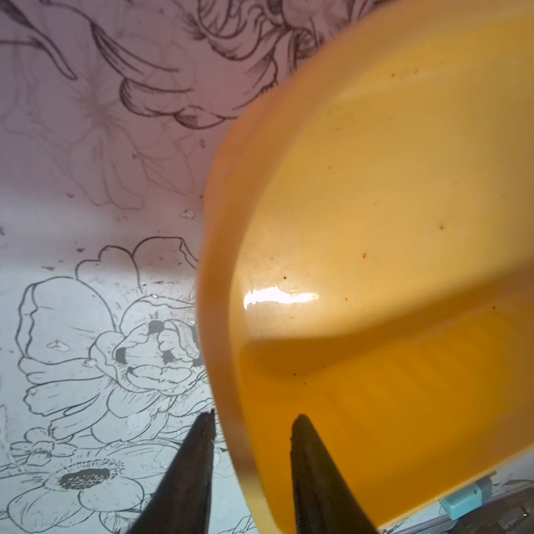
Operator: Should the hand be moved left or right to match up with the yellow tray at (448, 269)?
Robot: right
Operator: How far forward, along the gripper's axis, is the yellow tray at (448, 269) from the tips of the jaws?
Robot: 76 millimetres
